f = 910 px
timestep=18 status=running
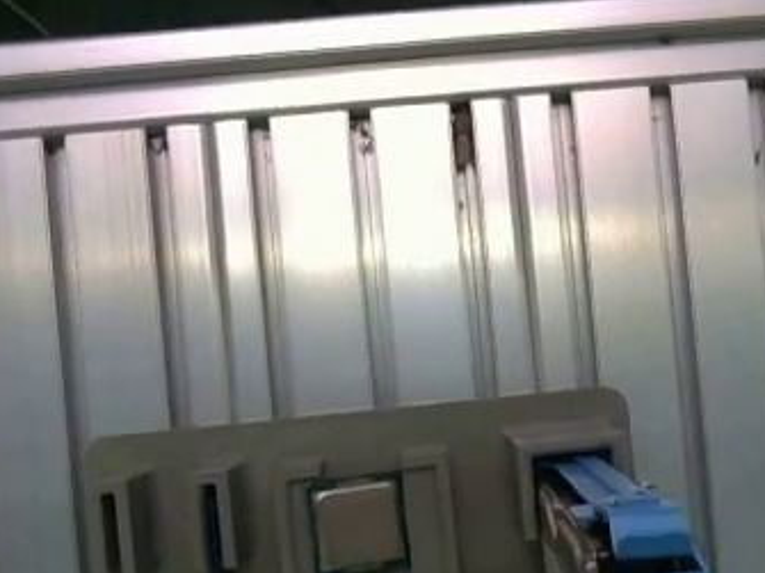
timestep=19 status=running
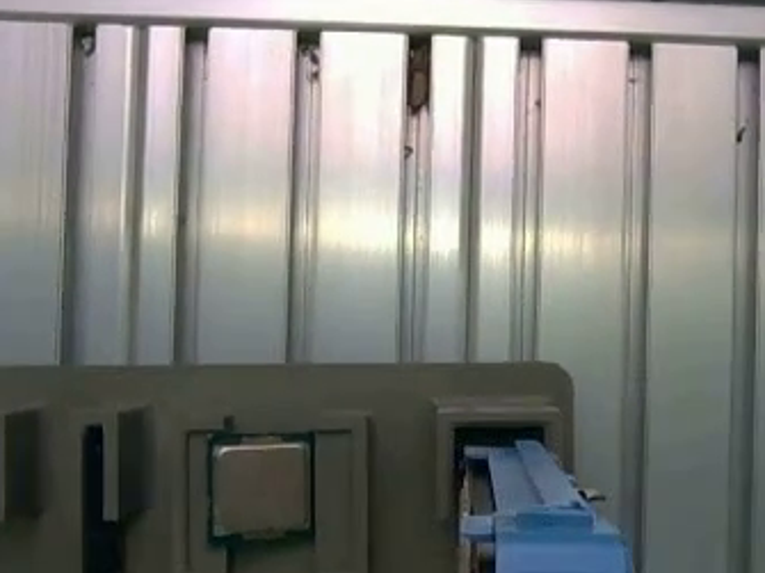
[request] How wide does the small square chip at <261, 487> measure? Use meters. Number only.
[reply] 0.033
